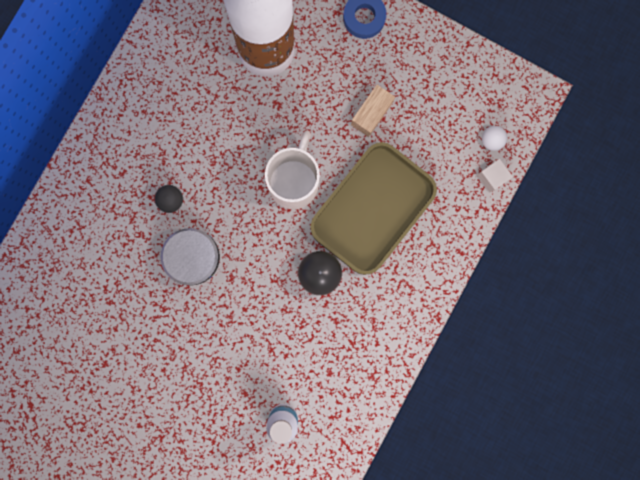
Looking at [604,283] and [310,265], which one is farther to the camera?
[604,283]

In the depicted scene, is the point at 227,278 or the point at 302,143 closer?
the point at 302,143

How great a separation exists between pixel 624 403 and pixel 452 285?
104.0cm

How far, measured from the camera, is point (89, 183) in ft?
3.782

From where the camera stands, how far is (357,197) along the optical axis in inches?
45.51

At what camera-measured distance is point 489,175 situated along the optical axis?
113.1 centimetres

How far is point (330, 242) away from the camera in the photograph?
115.0cm

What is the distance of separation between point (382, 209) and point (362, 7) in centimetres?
31.9

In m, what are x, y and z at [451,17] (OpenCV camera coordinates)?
(0.350, -0.593, 2.000)

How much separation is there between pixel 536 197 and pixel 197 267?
115.1 centimetres

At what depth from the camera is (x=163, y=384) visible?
44.65 inches

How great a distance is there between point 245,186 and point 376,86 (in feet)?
0.824

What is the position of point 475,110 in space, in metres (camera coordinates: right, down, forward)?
(0.243, -0.202, 1.172)

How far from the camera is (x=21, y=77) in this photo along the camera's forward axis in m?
1.073

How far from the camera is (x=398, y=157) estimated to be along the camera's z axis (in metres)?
1.153

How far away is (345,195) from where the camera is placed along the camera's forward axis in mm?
1156

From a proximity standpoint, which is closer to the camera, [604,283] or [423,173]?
[423,173]

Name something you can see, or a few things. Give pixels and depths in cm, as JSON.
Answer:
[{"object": "tray", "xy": [373, 208], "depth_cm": 115.5}, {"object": "ball", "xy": [494, 138], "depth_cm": 113.2}]
